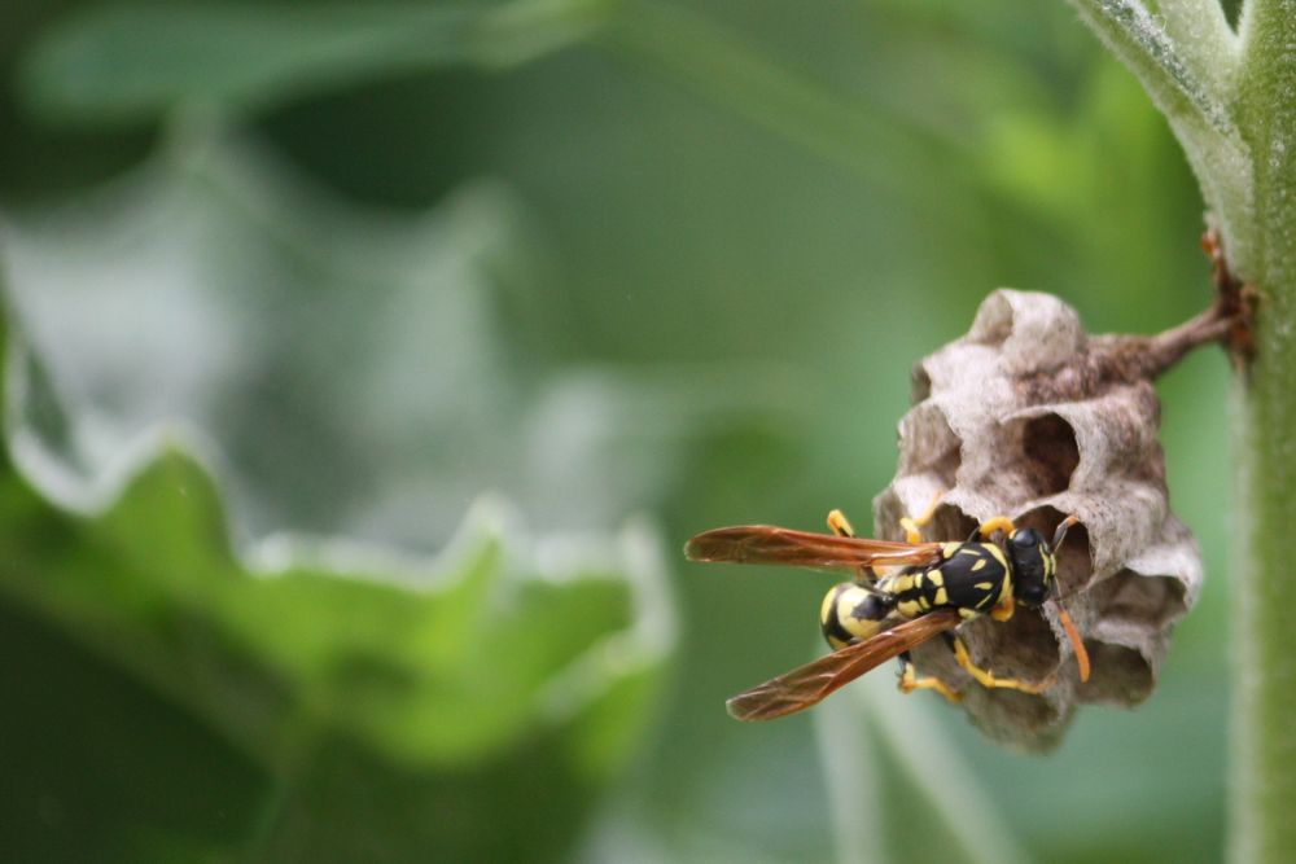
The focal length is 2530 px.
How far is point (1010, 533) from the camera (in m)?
0.140
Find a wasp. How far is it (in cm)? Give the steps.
Pixel: (898, 601)
Edge pixels: (692, 558), (1054, 586)
Size in the image = √((1054 - 692)² + (586 - 558)²) = 363 px
True size ≈ 2.1 cm
Depth = focal length × true size / size in the image = 2530 × 2.1 / 363 = 14.6 cm
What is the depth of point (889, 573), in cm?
14.8
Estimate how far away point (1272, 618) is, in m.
0.143
